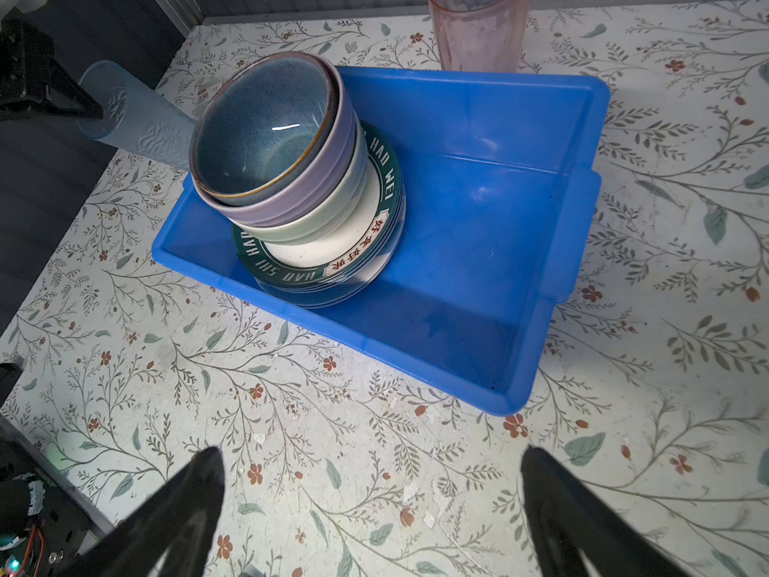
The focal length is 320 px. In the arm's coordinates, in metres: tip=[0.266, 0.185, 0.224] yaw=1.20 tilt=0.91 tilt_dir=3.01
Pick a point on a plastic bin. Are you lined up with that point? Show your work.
Plastic bin: pixel (479, 225)
Spot straight below the gripper: (443, 442)
Error right in the picture ≈ 0.055 m
Error up in the picture ≈ 0.188 m
Picture right, in the arm's axes = (cos(yaw), sin(yaw)) = (cos(1.20), sin(1.20)) = (0.362, 0.932)
Picture up, in the arm's axes = (-sin(yaw), cos(yaw)) = (-0.932, 0.362)
Move = error right * picture right + error up * picture up = 0.055 * (0.362, 0.932) + 0.188 * (-0.932, 0.362) = (-0.155, 0.119) m
Goal = tip + move = (0.266, 0.185) + (-0.155, 0.119) = (0.111, 0.304) m
Distance to move = sqrt((-0.155)^2 + 0.119^2) = 0.195 m
Lined up (within 0.02 m)? 0.195 >= 0.02, so no
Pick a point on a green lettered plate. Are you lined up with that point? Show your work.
Green lettered plate: pixel (360, 260)
Spot straight below the gripper: (443, 442)
Error right in the picture ≈ -0.058 m
Error up in the picture ≈ 0.147 m
Picture right, in the arm's axes = (cos(yaw), sin(yaw)) = (cos(1.20), sin(1.20)) = (0.362, 0.932)
Picture up, in the arm's axes = (-sin(yaw), cos(yaw)) = (-0.932, 0.362)
Move = error right * picture right + error up * picture up = -0.058 * (0.362, 0.932) + 0.147 * (-0.932, 0.362) = (-0.158, -0.001) m
Goal = tip + move = (0.266, 0.185) + (-0.158, -0.001) = (0.108, 0.184) m
Distance to move = sqrt((-0.158)^2 + (-0.001)^2) = 0.158 m
Lined up (within 0.02 m)? 0.158 >= 0.02, so no
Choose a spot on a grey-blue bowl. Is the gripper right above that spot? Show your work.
Grey-blue bowl: pixel (265, 134)
Spot straight below the gripper: (443, 442)
Error right in the picture ≈ -0.149 m
Error up in the picture ≈ 0.275 m
Picture right, in the arm's axes = (cos(yaw), sin(yaw)) = (cos(1.20), sin(1.20)) = (0.362, 0.932)
Picture up, in the arm's axes = (-sin(yaw), cos(yaw)) = (-0.932, 0.362)
Move = error right * picture right + error up * picture up = -0.149 * (0.362, 0.932) + 0.275 * (-0.932, 0.362) = (-0.310, -0.039) m
Goal = tip + move = (0.266, 0.185) + (-0.310, -0.039) = (-0.044, 0.146) m
Distance to move = sqrt((-0.310)^2 + (-0.039)^2) = 0.312 m
Lined up (within 0.02 m)? 0.312 >= 0.02, so no
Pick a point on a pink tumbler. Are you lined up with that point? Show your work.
Pink tumbler: pixel (479, 34)
Spot straight below the gripper: (443, 442)
Error right in the picture ≈ 0.068 m
Error up in the picture ≈ 0.282 m
Picture right, in the arm's axes = (cos(yaw), sin(yaw)) = (cos(1.20), sin(1.20)) = (0.362, 0.932)
Picture up, in the arm's axes = (-sin(yaw), cos(yaw)) = (-0.932, 0.362)
Move = error right * picture right + error up * picture up = 0.068 * (0.362, 0.932) + 0.282 * (-0.932, 0.362) = (-0.238, 0.165) m
Goal = tip + move = (0.266, 0.185) + (-0.238, 0.165) = (0.028, 0.350) m
Distance to move = sqrt((-0.238)^2 + 0.165^2) = 0.290 m
Lined up (within 0.02 m)? 0.290 >= 0.02, so no
